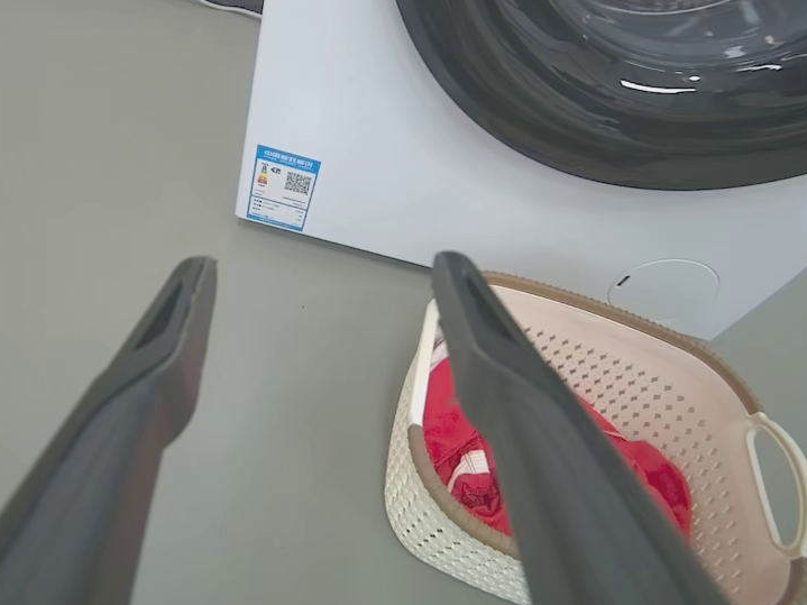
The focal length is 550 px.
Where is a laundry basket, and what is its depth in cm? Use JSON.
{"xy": [680, 405], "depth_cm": 47.9}
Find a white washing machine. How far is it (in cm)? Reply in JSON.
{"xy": [651, 18], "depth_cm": 43.3}
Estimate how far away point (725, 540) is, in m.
0.393
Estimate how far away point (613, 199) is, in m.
0.530
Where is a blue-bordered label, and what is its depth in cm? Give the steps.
Position in the image: (286, 173)
Opposite edges: (252, 181), (311, 197)
Size in pixels = √((311 - 252)² + (197 - 181)²) = 61 px
Real size ≈ 6.7 cm
Distance = focal length · real size / size in pixels = 550 · 6.7 / 61 = 60.4 cm
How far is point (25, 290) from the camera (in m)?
0.499
